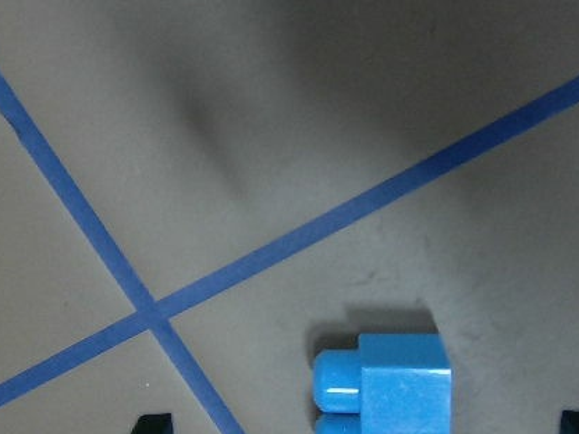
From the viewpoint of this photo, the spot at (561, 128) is 9.7 in away.
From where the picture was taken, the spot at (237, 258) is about 10.7 in away.
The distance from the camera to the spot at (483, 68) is 9.6 in.
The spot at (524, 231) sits 10.3 in from the camera.
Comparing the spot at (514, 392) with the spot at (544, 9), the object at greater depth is the spot at (514, 392).
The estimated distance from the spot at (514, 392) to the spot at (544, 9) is 6.4 in.
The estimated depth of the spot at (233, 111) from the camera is 10.0 in.
